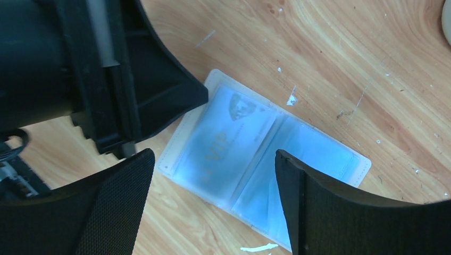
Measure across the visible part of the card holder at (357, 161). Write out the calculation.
True span ≈ 10.4 cm
Opposite edges: (233, 215), (292, 115)
Apparent span = √((292 - 233)² + (215 - 115)²) = 116 px
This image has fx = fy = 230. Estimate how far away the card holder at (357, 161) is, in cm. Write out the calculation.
Distance from the camera = focal length × true span / apparent span = 230 × 10.4 / 116 = 20.6 cm
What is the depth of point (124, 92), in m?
0.12
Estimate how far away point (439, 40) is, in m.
0.18
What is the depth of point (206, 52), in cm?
20.5
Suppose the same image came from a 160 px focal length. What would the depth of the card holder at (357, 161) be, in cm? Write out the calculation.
Distance from the camera = focal length × true span / apparent span = 160 × 10.4 / 116 = 14.3 cm
